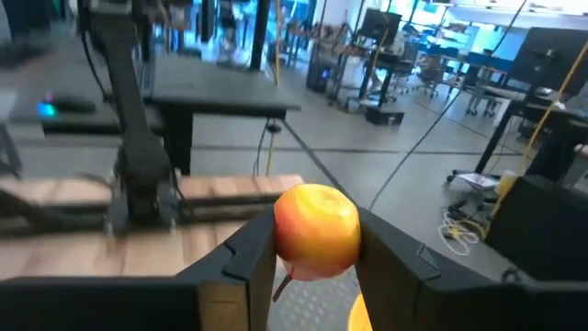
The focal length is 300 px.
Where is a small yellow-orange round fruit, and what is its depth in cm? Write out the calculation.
Location: (315, 211)
Opposite edges: (315, 184), (320, 278)
Apparent size = sqrt((320 - 315)**2 + (278 - 184)**2) = 94 px
Physical size ~ 3.0 cm
Distance = focal length * physical size / apparent size = 300 * 3.0 / 94 = 9.6 cm
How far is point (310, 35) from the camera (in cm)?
548.5
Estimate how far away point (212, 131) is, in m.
3.219
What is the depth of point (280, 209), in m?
0.097
